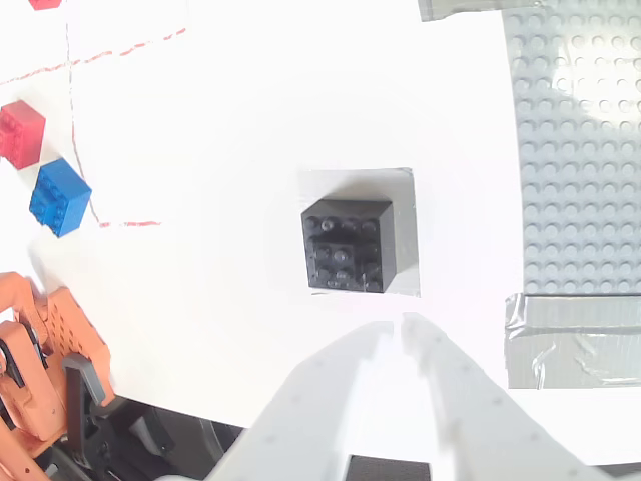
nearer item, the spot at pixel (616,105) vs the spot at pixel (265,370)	spot at pixel (616,105)
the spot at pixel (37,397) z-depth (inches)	11
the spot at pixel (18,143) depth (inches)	10
